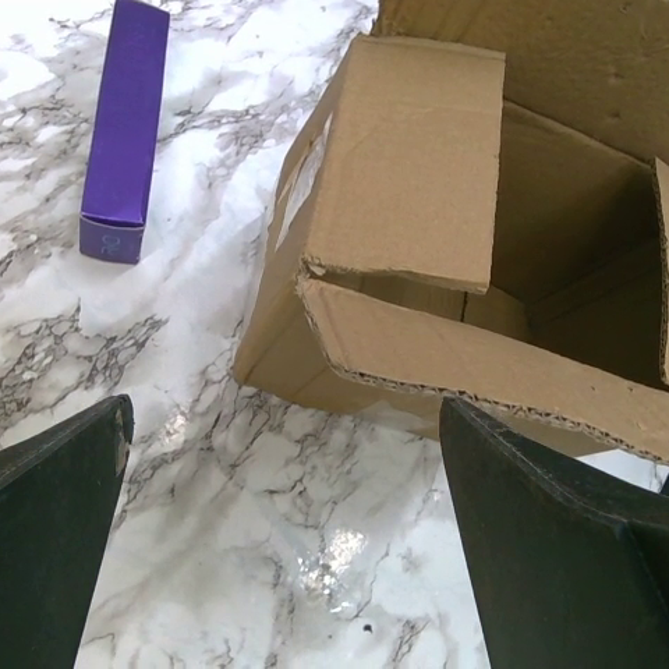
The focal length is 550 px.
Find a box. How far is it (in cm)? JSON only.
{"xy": [126, 126], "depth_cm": 35.5}
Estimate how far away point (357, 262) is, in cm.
22.0
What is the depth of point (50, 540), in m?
0.103
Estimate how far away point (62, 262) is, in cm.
36.2
